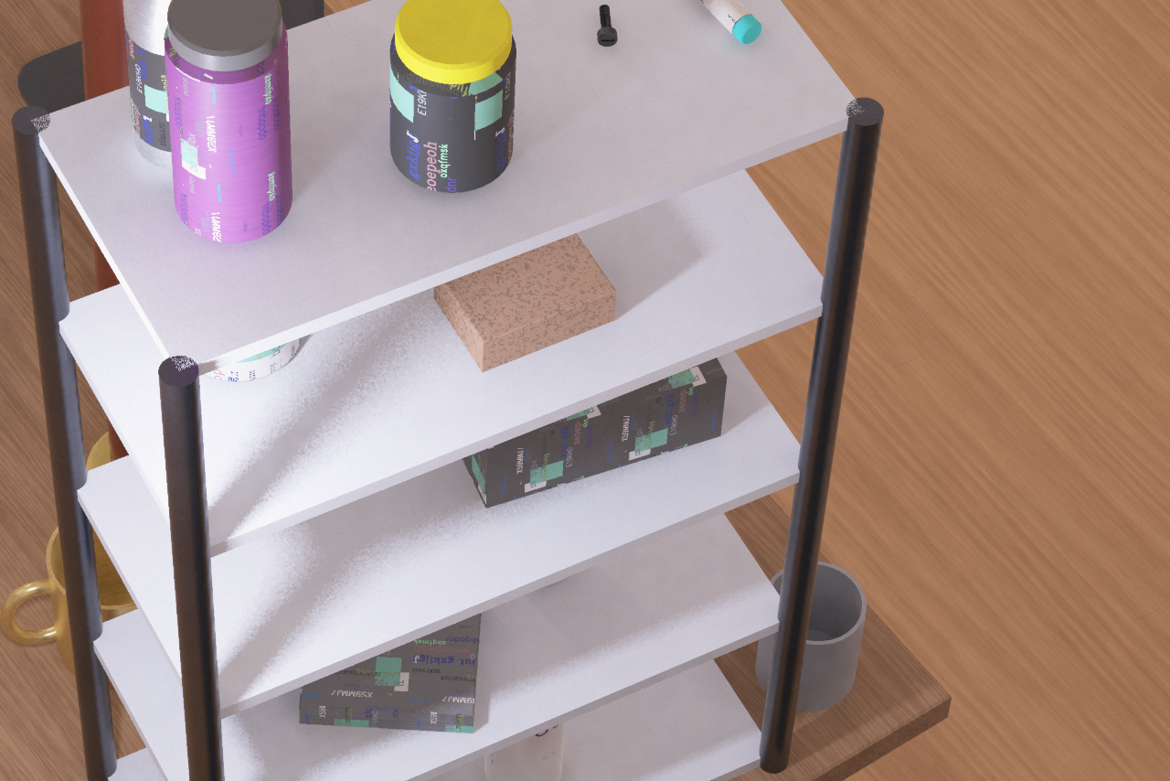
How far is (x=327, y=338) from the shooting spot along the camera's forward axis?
89.32 inches

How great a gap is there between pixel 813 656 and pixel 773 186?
4.922 ft

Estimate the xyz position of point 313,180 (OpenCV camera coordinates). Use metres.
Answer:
(-0.149, -0.115, 2.126)

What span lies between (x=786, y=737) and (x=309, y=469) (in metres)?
0.571

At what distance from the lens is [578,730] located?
2695 mm

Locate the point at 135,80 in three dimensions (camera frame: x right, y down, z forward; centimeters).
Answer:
(-24.1, -16.6, 208.4)

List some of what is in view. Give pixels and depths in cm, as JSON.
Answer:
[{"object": "jar", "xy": [228, 116], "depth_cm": 200.9}, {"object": "box", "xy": [527, 302], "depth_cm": 225.4}]

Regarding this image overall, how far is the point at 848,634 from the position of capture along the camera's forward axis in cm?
266.6

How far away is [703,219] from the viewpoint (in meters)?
2.337

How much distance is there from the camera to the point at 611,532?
239.4cm

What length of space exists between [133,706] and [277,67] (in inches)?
24.85

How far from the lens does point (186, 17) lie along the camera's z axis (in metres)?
1.990

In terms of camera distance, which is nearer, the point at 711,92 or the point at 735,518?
the point at 711,92

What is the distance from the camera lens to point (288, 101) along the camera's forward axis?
2041mm

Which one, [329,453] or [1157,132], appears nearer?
[329,453]

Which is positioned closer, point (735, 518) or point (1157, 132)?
point (735, 518)

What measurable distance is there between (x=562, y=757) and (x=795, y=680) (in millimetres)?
172

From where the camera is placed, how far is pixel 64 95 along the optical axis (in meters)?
3.042
